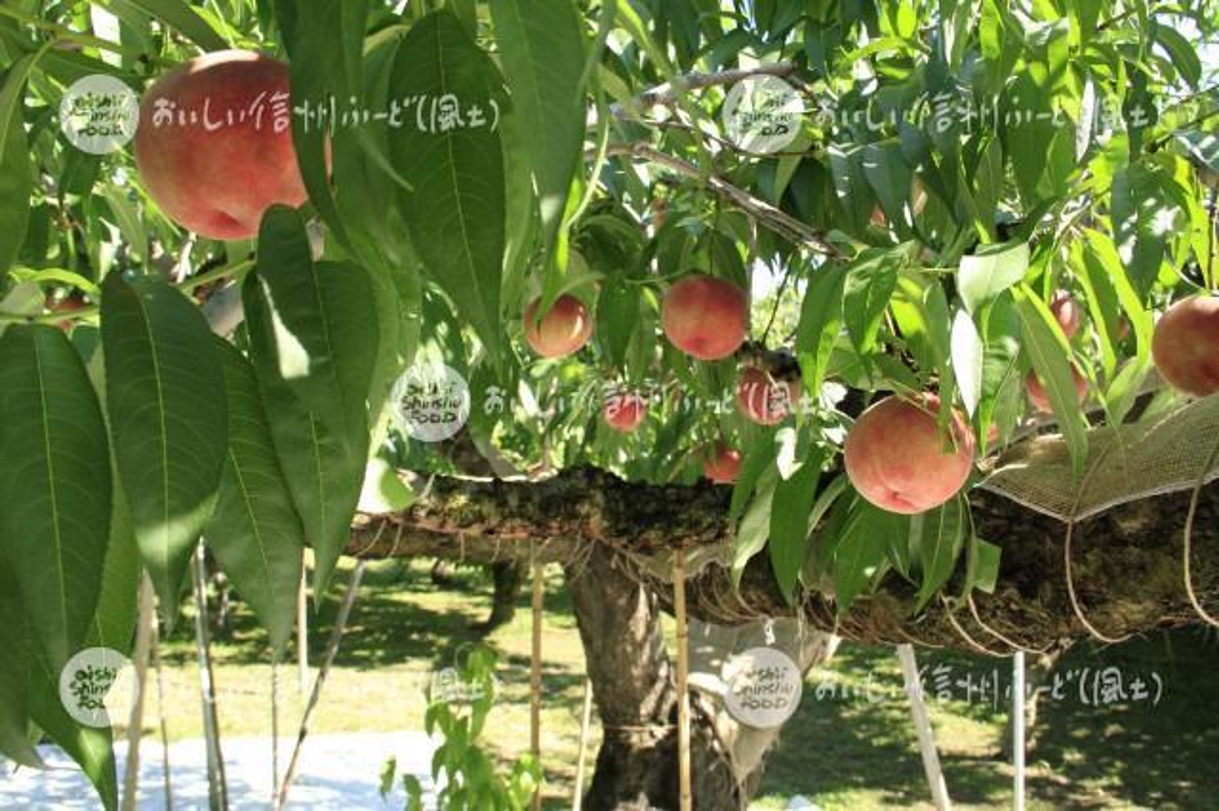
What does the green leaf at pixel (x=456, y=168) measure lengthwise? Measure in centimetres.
13.9 cm.

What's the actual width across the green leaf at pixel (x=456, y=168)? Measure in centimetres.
4.0 cm.

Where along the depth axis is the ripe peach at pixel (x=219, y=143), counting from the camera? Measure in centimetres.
75.2 cm.

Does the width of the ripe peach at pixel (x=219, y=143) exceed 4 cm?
Yep.

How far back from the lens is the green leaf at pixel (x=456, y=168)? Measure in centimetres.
70.1 cm.

